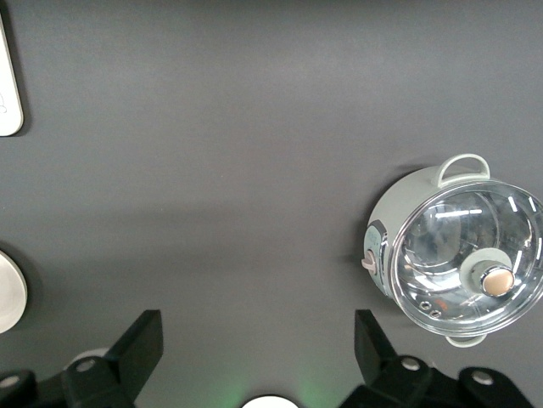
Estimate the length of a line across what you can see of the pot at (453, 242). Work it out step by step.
Actual size ≈ 23.2 cm
Edge pixels: (405, 313), (512, 185)
Apparent size = √((512 − 405)² + (313 − 185)²) = 167 px
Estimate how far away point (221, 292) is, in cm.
62.2
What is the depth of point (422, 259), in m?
0.556
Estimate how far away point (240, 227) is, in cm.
58.8
